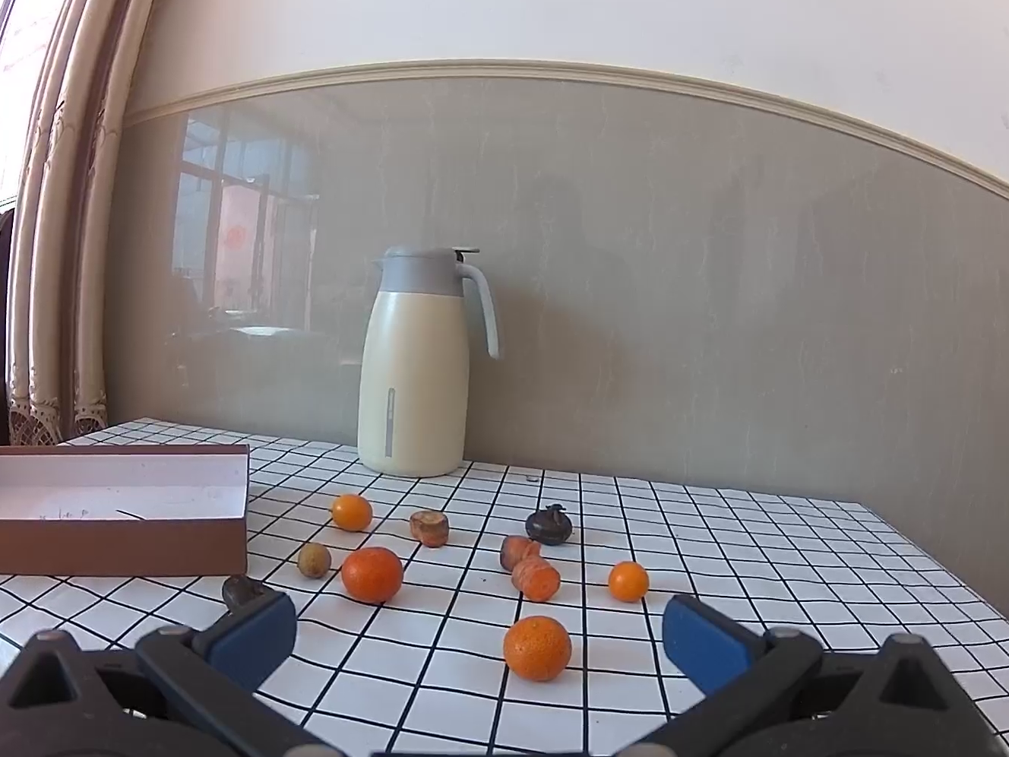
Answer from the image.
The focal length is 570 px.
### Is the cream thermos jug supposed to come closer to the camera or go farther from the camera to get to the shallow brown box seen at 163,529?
closer

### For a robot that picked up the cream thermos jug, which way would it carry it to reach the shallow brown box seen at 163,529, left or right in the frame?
left

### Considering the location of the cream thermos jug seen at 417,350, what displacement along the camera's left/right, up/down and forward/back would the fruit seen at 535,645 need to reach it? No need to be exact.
left by 4 inches / up by 9 inches / forward by 13 inches

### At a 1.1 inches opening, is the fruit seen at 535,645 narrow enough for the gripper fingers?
no

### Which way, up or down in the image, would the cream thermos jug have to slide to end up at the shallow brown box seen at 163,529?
down

